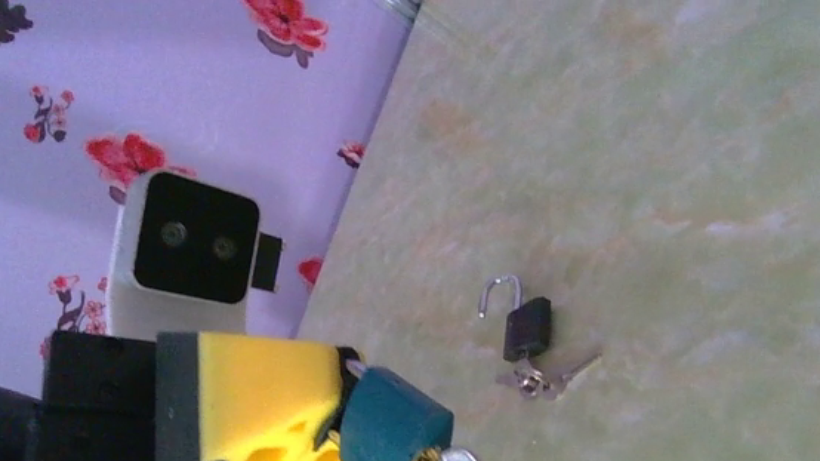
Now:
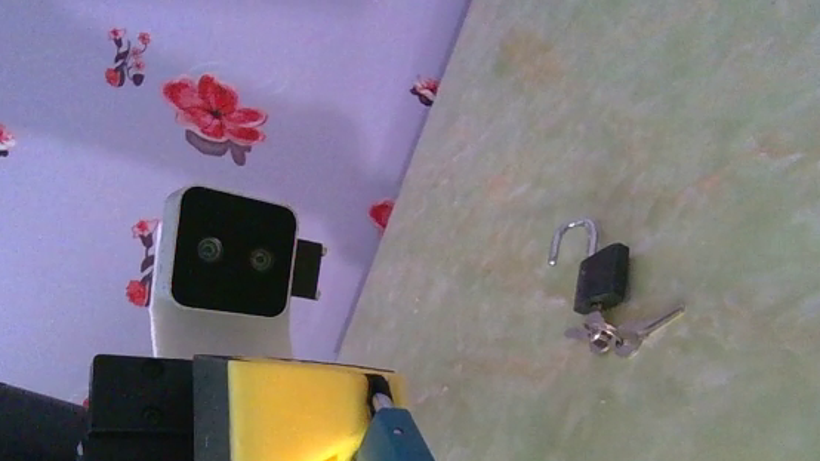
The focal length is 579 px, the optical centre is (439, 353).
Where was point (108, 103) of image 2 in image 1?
[27, 157]
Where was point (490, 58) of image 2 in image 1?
[414, 127]
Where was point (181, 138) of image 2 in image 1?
[104, 194]
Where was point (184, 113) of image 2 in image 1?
[108, 169]
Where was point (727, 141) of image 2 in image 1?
[629, 208]
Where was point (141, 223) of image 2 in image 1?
[59, 278]
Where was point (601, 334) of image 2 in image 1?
[530, 379]
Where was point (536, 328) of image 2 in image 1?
[468, 376]
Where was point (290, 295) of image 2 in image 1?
moved
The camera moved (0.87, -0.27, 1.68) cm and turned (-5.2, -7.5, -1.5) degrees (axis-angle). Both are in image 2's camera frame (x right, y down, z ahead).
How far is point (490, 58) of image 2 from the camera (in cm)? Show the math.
In image 1: (414, 127)
Lens distortion: small
Without the rotation = (414, 127) rotated by (5.2, 7.5, 1.5) degrees = (497, 63)
Disparity in x = 497 - 490 = 7 px, too small to triangulate
Depth ≈ 56.7 cm
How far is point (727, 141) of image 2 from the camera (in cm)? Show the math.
In image 1: (629, 208)
Lens distortion: small
Without the rotation = (629, 208) rotated by (5.2, 7.5, 1.5) degrees = (729, 147)
Disparity in y = 147 - 141 = 6 px, too small to triangulate
Depth ≈ 25.8 cm
